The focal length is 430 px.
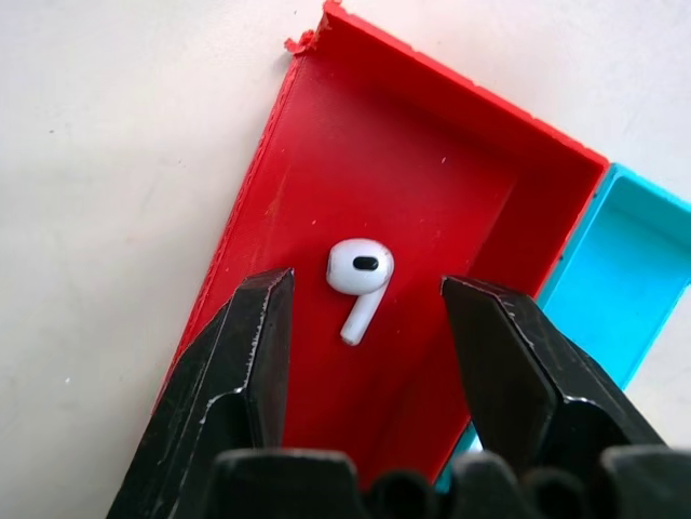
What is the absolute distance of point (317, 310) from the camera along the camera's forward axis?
0.118 m

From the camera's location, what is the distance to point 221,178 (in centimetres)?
11.0

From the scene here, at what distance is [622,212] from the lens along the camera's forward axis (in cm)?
12.1

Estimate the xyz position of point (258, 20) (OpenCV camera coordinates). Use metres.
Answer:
(-0.020, -0.059, 0.104)

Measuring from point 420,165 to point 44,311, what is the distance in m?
0.106

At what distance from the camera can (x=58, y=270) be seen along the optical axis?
0.358 feet

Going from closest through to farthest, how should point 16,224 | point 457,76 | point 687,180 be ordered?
point 457,76 → point 16,224 → point 687,180

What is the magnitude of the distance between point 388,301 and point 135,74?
8.8 centimetres

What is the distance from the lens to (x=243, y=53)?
0.106 m

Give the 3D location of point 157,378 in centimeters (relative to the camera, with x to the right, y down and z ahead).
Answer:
(-5.1, 3.4, 11.8)

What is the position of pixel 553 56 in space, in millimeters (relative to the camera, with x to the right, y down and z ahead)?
(60, -56, 118)

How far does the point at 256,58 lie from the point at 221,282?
0.191 feet

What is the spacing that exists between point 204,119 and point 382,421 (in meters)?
0.098

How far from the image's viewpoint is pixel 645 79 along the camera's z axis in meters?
0.123

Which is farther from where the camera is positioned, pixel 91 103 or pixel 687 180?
pixel 687 180

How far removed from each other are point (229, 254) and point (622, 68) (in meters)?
0.124

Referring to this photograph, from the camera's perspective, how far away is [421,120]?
11.0 cm

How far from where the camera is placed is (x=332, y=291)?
11.8 centimetres

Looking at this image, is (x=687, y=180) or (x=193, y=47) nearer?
(x=193, y=47)

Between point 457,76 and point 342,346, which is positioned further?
point 342,346

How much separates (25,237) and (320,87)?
83 millimetres

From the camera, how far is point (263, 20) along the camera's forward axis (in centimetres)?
10.5

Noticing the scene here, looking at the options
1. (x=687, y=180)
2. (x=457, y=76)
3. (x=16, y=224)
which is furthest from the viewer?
(x=687, y=180)
